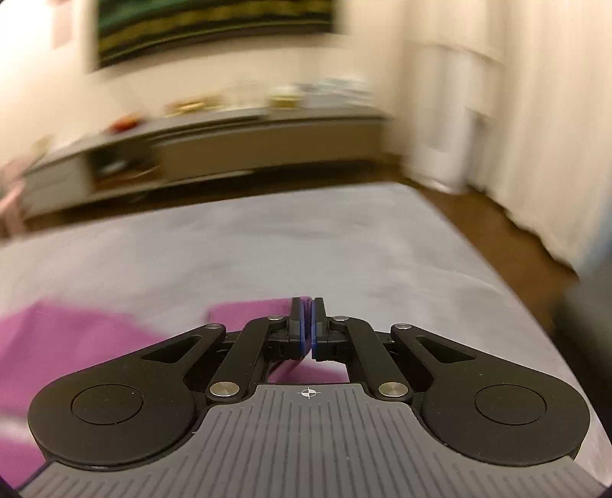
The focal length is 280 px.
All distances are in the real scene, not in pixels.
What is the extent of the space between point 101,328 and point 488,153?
1.87 meters

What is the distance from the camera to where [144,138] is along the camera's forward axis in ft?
3.76

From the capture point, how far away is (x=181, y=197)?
1443 mm

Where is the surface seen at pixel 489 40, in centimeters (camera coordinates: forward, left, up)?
(99.4, -94.7, 109.9)

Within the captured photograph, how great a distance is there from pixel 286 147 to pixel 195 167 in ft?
1.49

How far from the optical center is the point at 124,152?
4.468ft

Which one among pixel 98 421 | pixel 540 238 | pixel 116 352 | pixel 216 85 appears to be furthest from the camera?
pixel 216 85

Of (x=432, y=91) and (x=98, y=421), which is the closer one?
(x=98, y=421)

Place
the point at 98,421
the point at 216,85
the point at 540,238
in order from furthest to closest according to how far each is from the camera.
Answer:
the point at 216,85
the point at 540,238
the point at 98,421

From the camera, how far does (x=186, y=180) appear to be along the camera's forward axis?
1.29 metres

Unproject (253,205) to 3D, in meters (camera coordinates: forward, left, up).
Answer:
(0.463, 0.099, 0.068)

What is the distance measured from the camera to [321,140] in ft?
4.35

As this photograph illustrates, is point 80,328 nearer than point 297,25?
Yes

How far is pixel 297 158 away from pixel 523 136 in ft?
4.04

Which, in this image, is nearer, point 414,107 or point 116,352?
point 116,352

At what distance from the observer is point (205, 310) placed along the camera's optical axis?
11.38 inches

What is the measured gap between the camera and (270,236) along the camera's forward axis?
1.299 feet

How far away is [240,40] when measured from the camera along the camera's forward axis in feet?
4.05

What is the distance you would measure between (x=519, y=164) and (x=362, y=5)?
50.49 inches

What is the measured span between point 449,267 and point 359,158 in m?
1.20

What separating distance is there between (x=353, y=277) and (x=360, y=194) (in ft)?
0.70

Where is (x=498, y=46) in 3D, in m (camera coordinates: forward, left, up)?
(1.008, -1.023, 1.097)

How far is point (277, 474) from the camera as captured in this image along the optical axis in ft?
0.12
